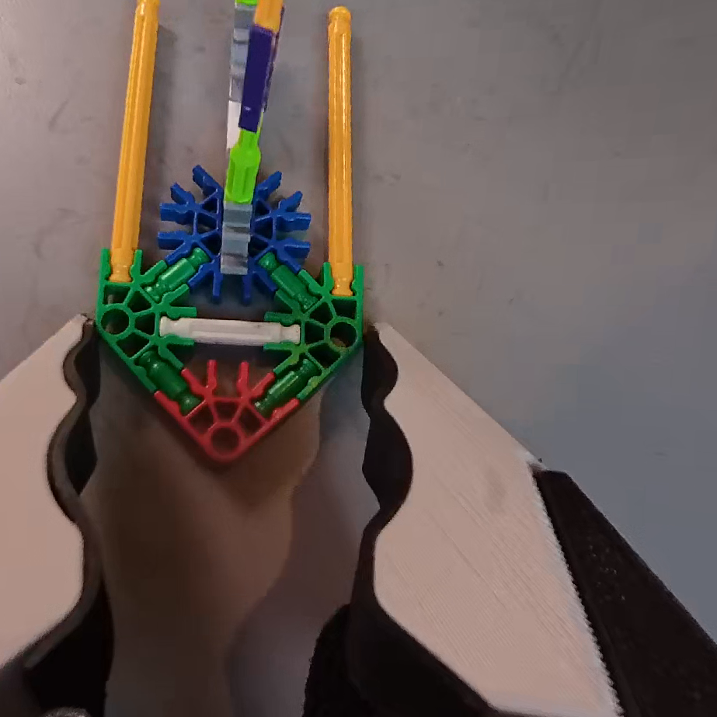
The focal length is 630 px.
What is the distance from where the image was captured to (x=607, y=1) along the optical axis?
0.21m

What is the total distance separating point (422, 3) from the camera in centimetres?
19.5

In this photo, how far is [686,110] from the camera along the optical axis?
0.20 m

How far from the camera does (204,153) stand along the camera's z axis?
6.51 inches

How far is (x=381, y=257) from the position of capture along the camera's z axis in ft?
0.55

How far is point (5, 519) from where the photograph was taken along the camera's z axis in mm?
74

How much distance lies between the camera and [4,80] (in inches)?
6.27

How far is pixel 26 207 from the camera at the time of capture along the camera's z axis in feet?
0.49
